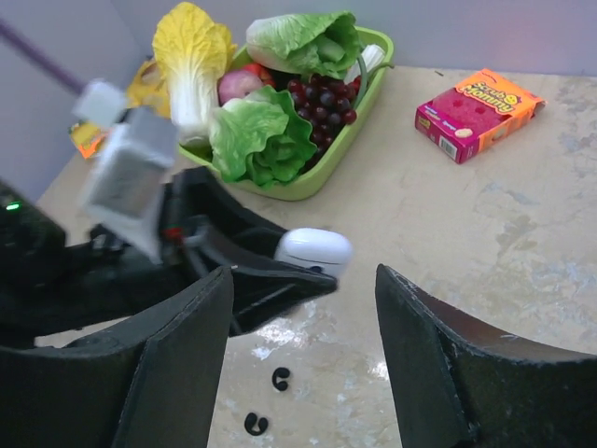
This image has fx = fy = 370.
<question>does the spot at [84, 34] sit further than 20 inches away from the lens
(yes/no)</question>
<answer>yes</answer>
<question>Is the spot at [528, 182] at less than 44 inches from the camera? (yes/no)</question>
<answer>yes</answer>
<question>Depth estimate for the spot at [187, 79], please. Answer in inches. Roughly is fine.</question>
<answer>around 21 inches</answer>
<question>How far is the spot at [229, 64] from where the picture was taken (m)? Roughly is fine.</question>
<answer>around 0.61 meters</answer>
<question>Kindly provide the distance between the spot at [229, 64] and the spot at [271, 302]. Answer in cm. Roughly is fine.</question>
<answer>around 49 centimeters</answer>
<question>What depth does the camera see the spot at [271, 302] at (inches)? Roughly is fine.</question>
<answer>around 10 inches</answer>
